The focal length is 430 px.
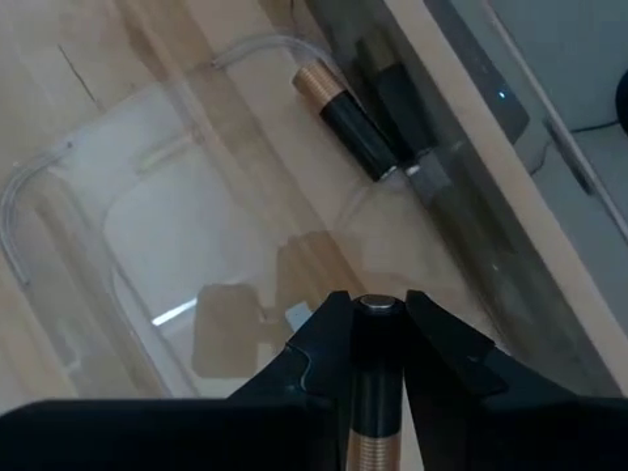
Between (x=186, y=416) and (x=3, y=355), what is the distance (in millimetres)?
169

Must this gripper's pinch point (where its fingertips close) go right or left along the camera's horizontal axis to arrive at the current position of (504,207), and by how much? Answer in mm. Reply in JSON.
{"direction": "right", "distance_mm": 51}

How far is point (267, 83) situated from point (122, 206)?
0.073m

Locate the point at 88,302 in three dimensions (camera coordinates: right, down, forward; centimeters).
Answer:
(-8.5, 2.6, 16.3)

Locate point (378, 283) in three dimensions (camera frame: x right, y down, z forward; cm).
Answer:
(2.5, 1.8, 16.0)

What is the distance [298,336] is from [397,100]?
0.103 m

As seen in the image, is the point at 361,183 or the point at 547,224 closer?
the point at 547,224

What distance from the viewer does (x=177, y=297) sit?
16.2 centimetres

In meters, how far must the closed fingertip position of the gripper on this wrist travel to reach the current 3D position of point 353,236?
0.056

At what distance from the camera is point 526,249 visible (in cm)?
14.2

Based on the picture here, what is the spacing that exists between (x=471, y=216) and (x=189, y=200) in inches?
4.14

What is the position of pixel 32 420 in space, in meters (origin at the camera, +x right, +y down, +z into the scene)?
(-0.023, 0.015, 0.036)

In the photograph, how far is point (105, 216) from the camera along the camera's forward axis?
0.165 m

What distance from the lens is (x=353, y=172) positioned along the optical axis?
163 mm

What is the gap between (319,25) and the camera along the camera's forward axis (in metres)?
0.166

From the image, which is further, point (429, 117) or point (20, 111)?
point (20, 111)

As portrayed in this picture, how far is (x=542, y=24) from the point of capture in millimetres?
162

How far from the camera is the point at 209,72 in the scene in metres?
0.167

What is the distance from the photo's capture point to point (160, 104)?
0.167 metres

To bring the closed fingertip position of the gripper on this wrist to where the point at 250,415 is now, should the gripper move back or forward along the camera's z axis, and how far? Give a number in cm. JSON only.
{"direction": "back", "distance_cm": 7.4}

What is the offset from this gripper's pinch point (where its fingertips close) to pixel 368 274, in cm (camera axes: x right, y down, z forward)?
(0.6, -0.5, 5.2)

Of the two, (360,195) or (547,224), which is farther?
(360,195)

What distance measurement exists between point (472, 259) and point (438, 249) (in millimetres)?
13

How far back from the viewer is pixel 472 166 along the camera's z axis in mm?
145
